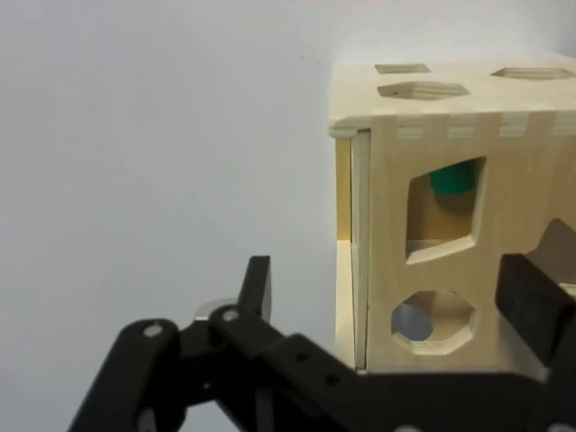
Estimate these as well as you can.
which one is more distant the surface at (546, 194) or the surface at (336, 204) The surface at (336, 204).
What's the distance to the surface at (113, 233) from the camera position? 37.1 centimetres.
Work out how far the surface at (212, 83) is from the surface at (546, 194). 22.0 centimetres.
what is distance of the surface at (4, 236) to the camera 38.6 centimetres.
